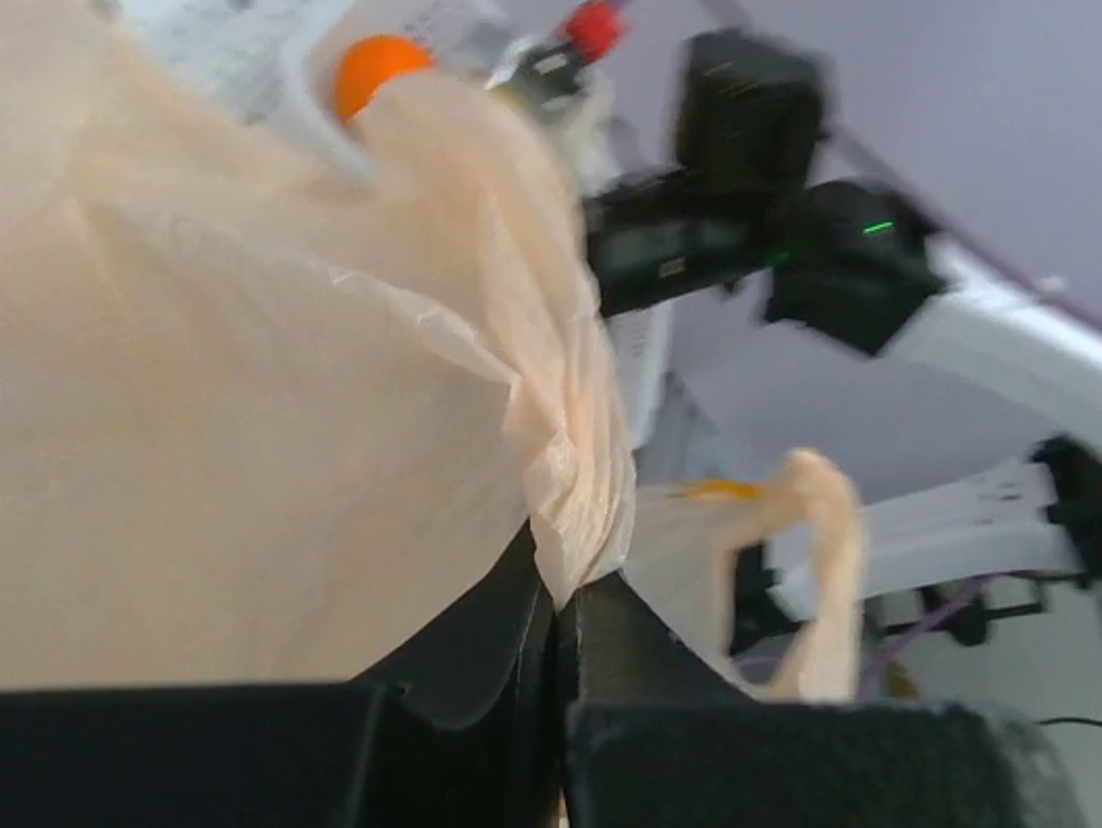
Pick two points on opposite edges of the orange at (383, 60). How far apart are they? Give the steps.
Actual span ~ 6.6 cm
Edges: (335, 92), (414, 41)
Span in the image = sqrt((414 - 335)**2 + (92 - 41)**2) = 94 px
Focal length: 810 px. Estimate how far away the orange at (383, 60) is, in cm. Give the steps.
Distance = focal length * actual span / span in the image = 810 * 6.6 / 94 = 56.9 cm
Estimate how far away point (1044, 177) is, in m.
0.67
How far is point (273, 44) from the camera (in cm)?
56.3
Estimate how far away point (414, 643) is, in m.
0.09
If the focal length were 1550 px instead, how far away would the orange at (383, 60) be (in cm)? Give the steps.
Distance = focal length * actual span / span in the image = 1550 * 6.6 / 94 = 108.8 cm
